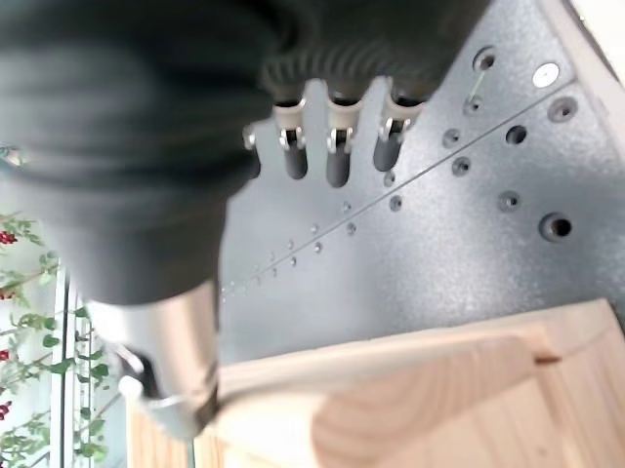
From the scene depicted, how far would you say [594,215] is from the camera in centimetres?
12.1

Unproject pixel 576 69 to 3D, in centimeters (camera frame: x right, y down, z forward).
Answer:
(11.8, -7.5, 12.5)

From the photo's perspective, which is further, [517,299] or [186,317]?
[517,299]

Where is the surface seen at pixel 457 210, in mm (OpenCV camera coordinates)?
(87, -21, 165)

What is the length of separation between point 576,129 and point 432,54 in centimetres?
10.2

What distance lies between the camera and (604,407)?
0.281 feet

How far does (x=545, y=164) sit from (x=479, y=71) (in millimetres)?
60

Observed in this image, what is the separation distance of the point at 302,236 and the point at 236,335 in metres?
0.202

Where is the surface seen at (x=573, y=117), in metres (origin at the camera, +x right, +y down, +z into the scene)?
(0.117, -0.055, 0.127)

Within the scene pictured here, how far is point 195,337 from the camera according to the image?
73 millimetres

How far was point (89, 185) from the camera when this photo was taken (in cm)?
4.9

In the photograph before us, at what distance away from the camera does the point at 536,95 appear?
13.7cm

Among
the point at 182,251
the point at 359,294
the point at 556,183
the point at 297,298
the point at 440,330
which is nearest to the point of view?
the point at 182,251

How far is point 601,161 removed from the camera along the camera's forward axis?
120 mm

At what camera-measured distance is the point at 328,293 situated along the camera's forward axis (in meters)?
0.251

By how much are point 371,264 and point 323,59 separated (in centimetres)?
16.2

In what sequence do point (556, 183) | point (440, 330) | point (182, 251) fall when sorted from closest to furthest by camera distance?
point (182, 251) → point (556, 183) → point (440, 330)

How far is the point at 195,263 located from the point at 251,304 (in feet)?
1.061

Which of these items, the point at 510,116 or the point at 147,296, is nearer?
the point at 147,296

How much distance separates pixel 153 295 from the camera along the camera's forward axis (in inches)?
2.49

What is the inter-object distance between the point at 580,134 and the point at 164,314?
169 millimetres

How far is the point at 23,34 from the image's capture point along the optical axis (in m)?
0.038

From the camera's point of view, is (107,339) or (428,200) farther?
(428,200)
